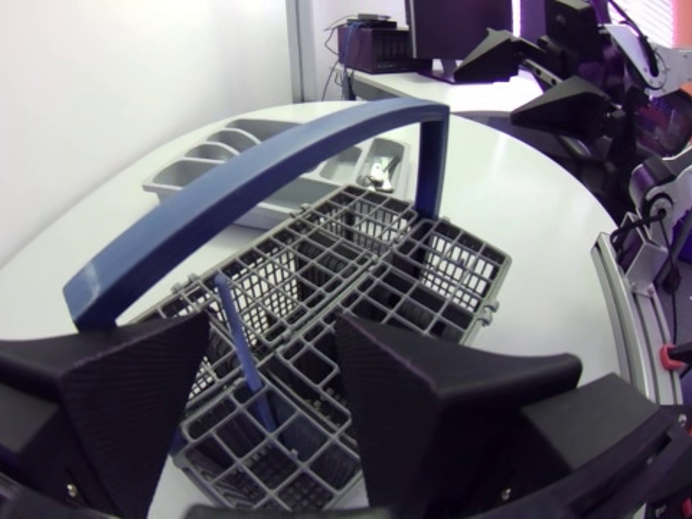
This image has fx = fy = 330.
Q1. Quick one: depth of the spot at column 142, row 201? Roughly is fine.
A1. Approximately 46 centimetres

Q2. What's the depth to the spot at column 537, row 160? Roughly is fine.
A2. Approximately 62 centimetres

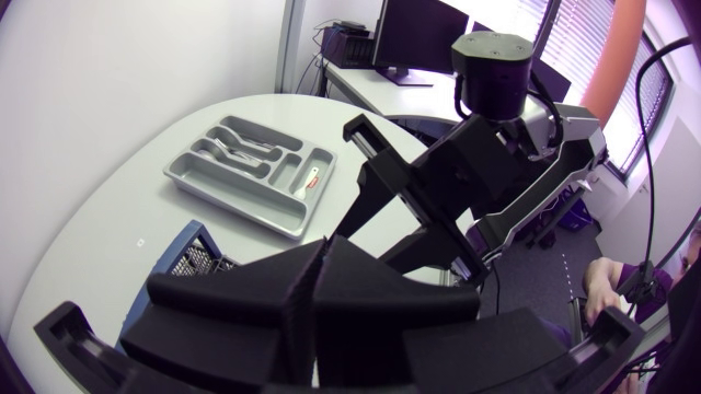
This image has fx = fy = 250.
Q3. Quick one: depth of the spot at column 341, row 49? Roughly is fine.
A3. Approximately 122 centimetres

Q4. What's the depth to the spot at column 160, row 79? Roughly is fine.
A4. Approximately 57 centimetres

